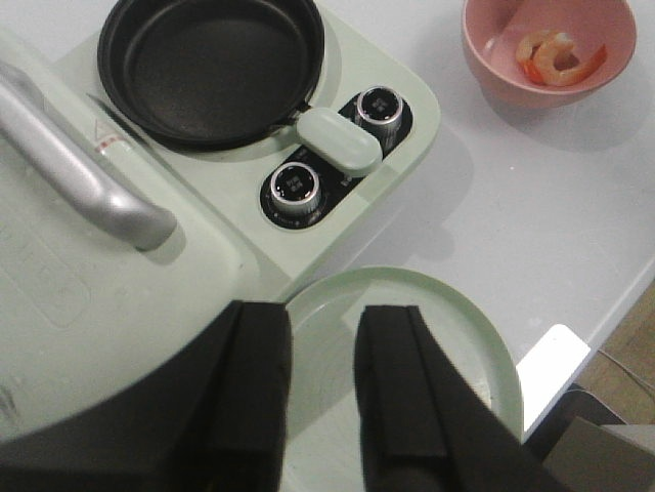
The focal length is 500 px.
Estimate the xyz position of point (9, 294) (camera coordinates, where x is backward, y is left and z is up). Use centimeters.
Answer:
(-27.2, 17.1, -3.8)

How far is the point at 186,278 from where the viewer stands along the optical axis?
0.259 metres

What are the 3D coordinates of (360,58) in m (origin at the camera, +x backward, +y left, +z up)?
(-0.384, -0.025, 0.125)

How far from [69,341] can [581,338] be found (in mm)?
340

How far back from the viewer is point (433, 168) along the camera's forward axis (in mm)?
420

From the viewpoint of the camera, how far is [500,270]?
1.277 feet

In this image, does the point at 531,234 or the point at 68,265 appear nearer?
the point at 68,265

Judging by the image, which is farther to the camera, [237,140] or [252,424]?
[237,140]

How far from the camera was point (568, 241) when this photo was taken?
39.7cm

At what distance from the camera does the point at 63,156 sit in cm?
23.8

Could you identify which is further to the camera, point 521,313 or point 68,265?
point 521,313

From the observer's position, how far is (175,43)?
1.304ft

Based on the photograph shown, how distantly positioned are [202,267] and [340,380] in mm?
150

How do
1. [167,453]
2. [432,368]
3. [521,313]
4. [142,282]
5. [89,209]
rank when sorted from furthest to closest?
[521,313], [142,282], [89,209], [432,368], [167,453]

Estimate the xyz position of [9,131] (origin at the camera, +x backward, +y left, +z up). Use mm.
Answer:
(-247, 155, 45)

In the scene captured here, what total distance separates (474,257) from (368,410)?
0.323 m

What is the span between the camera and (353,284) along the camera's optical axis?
0.371 metres

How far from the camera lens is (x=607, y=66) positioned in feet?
1.334

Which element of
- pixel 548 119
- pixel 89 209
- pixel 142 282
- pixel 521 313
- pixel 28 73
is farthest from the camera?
pixel 548 119

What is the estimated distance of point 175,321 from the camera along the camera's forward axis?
0.848 feet

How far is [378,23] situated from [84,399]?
388mm

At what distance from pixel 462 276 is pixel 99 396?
0.851 ft

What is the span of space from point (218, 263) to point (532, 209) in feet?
0.879
